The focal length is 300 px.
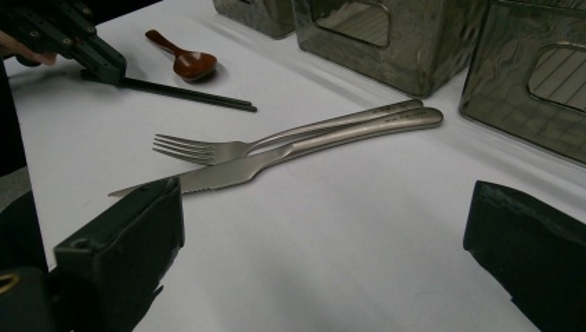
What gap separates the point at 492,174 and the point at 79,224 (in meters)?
0.257

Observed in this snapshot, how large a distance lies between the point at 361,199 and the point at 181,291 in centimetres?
10.8

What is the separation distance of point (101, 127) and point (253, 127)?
14.8 centimetres

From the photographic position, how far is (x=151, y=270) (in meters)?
0.069

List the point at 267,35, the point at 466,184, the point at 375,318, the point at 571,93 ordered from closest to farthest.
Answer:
the point at 375,318 → the point at 466,184 → the point at 571,93 → the point at 267,35

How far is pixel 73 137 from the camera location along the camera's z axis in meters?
0.268

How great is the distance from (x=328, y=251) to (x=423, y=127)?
4.26 inches

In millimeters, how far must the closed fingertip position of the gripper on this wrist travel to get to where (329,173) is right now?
79

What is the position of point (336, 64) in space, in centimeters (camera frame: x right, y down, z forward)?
(4.0, -9.3, 27.4)

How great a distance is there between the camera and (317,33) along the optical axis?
27.1cm

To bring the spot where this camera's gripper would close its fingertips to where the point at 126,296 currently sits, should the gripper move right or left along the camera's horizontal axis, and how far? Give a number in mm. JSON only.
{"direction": "left", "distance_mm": 43}

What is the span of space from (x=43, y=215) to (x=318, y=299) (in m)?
0.200

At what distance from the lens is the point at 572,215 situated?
146mm

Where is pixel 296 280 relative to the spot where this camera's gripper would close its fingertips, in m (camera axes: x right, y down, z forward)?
(-0.007, 0.050, 0.036)

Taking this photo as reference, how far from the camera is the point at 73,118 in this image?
0.290 metres

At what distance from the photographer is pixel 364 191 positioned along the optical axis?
0.578 ft

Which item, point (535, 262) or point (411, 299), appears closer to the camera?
point (535, 262)

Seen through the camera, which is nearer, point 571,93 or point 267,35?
point 571,93

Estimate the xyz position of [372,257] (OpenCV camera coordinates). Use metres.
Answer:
(0.040, 0.046, 0.149)

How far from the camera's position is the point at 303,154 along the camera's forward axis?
0.668 ft

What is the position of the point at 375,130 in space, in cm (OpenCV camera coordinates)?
(5.6, -2.4, 20.3)

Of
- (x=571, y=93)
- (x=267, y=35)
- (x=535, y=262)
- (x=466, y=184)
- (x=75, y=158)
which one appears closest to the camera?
(x=535, y=262)

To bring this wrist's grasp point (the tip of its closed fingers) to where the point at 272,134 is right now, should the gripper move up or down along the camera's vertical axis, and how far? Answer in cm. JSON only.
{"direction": "up", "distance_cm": 2.9}

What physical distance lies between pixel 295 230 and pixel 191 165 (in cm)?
9.7

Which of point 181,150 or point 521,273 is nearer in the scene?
point 521,273

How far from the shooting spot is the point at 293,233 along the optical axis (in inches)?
6.53

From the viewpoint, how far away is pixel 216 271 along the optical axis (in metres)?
0.158
